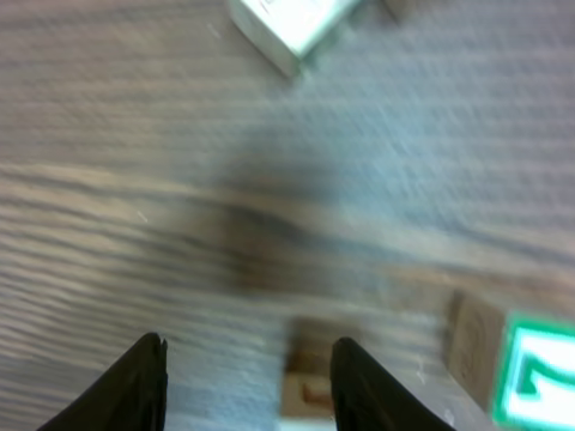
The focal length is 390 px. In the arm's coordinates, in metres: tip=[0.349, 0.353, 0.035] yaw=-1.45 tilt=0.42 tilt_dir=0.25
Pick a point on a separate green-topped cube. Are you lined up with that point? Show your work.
Separate green-topped cube: pixel (538, 365)
Where the gripper would land: (265, 312)
Error right in the picture ≈ 0.071 m
Error up in the picture ≈ -0.005 m
Picture right, in the arm's axes = (cos(yaw), sin(yaw)) = (cos(-1.45), sin(-1.45)) = (0.121, -0.993)
Picture up, in the arm's axes = (-sin(yaw), cos(yaw)) = (0.993, 0.121)
Move = error right × picture right + error up × picture up = 0.071 × (0.121, -0.993) + (-0.005) × (0.993, 0.121) = (0.004, -0.071) m
Goal = tip + move = (0.349, 0.353) + (0.004, -0.071) = (0.353, 0.282) m
Length of the move = √(0.004² + (-0.071)²) = 0.071 m
Lined up (within 0.02 m)? 0.071 ≥ 0.02, so no
